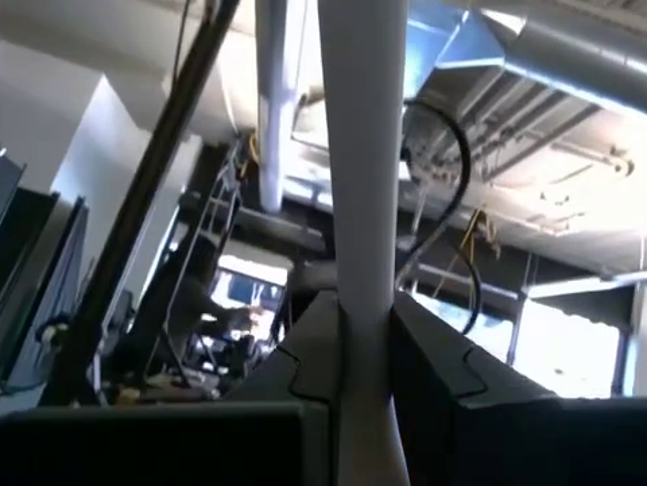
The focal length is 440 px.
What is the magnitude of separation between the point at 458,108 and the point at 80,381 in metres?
3.286

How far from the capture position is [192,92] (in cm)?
68.6

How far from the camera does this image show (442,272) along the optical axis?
4.950 metres

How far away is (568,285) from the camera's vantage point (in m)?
4.309

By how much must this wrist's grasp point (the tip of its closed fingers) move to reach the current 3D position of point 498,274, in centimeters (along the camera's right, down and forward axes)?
(195.8, 33.8, 480.7)

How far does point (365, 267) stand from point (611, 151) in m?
3.822

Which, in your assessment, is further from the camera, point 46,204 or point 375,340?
point 46,204

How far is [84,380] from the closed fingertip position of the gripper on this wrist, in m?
0.600

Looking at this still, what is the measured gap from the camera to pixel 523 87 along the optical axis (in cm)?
294.8

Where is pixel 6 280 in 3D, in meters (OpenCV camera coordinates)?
(-2.437, 0.285, 3.366)

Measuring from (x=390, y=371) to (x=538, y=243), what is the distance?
5177 mm

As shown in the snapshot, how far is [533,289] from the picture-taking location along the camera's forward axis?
472.0 centimetres

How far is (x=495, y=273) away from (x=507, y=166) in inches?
64.94

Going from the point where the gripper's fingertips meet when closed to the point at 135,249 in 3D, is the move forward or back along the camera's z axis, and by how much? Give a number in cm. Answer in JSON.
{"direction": "forward", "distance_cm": 52.5}

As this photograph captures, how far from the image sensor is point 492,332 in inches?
188.89

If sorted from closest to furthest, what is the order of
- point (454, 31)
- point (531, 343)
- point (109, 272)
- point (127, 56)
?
point (109, 272) < point (454, 31) < point (127, 56) < point (531, 343)

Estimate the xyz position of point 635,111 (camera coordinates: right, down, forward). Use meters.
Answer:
(1.582, -0.666, 2.174)

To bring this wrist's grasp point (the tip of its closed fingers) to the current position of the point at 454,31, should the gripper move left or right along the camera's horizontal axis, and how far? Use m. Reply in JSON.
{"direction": "right", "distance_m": 0.628}

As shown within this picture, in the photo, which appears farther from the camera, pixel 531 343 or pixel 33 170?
pixel 531 343

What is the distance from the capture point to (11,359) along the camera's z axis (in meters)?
3.438

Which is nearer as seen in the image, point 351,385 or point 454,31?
point 351,385

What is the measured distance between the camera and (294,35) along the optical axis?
2.294 m

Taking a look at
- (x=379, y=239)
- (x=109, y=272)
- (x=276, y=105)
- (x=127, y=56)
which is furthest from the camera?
(x=127, y=56)

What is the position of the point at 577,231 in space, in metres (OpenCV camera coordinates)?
(2.484, -0.113, 4.230)

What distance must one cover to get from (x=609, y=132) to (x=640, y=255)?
5.909 feet

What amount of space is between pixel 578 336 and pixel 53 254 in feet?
17.189

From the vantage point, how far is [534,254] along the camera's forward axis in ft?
16.258
